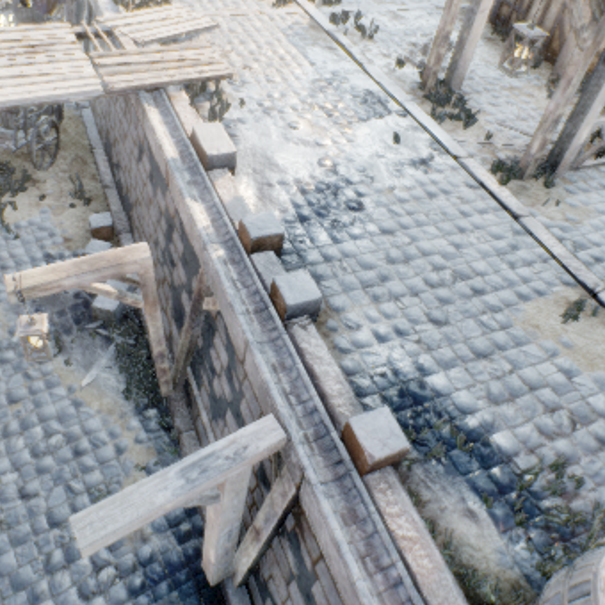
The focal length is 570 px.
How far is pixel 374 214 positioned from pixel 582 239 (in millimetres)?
2896

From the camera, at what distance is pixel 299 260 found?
671 cm

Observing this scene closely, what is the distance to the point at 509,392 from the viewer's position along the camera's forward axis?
5.94m

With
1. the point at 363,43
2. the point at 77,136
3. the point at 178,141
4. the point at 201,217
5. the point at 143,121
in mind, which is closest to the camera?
the point at 201,217

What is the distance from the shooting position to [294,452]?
5.15 meters

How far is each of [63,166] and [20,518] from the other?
299 inches

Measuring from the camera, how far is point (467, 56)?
973 cm

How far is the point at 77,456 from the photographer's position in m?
8.20

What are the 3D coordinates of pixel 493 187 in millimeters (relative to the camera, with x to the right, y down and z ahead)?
(2779, -1712, 8217)

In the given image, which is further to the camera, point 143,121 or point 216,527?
point 143,121

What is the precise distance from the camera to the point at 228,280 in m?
6.25

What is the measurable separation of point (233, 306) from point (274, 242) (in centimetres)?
94

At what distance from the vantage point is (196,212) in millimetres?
6867

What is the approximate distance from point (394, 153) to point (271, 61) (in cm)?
326

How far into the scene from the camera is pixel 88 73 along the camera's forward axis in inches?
325

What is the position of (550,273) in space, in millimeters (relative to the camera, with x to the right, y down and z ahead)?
(3115, -414, 7246)

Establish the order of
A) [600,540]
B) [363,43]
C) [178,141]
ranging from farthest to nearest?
[363,43]
[178,141]
[600,540]

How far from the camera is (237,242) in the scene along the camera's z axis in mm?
6630

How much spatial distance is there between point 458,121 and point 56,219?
788 cm

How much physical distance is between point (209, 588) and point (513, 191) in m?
6.72

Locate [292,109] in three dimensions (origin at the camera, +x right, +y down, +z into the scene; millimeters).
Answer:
(-163, -3181, 8970)

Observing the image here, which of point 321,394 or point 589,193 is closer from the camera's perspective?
point 321,394

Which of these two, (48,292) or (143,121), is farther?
(143,121)
